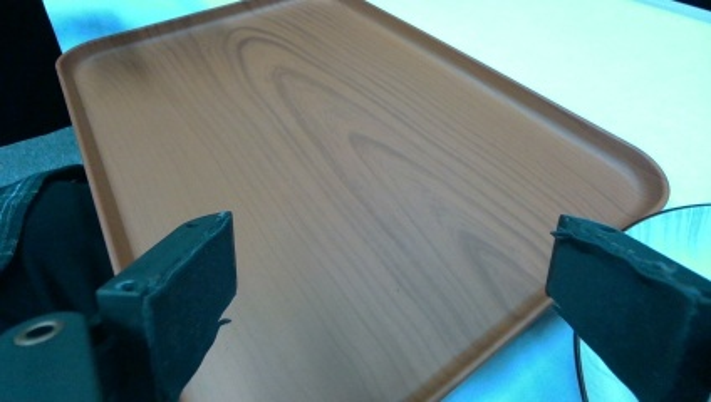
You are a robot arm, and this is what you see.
Tell me the distance between the surface at [334, 46] and the surface at [249, 178]. Measure in meters. My estimate is 0.17 m.
Say the depth of the surface at [448, 340]. Measure in meters. Around 0.15 m.
Find the real distance, not the image one, between the surface at [482, 357] and the surface at [396, 255]. Measure in meters. Roughly 0.06 m in a straight line.
The surface at [249, 178] — depth in meters? Roughly 0.22 m.
